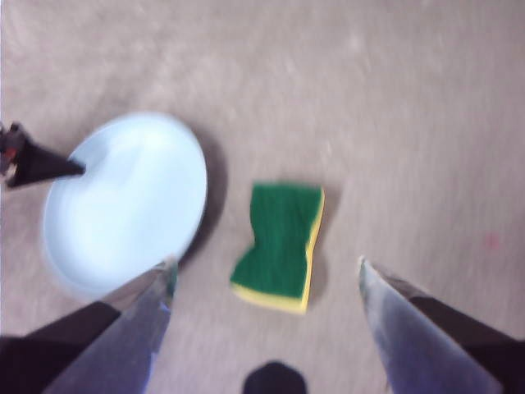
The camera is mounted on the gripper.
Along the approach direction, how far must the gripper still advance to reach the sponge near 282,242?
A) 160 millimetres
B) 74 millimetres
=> A)
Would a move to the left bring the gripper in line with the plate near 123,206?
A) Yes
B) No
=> A)
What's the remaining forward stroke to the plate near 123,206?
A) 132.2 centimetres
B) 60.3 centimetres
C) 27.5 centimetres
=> C)
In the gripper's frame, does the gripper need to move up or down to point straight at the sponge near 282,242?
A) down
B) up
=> A)
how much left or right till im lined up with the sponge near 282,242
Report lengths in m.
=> Right: 0.012 metres.
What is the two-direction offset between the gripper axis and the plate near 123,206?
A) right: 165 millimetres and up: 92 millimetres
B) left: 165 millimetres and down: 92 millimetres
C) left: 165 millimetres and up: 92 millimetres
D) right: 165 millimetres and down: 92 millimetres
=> B)
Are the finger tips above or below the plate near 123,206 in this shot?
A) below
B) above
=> A)
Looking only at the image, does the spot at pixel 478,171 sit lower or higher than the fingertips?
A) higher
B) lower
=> A)
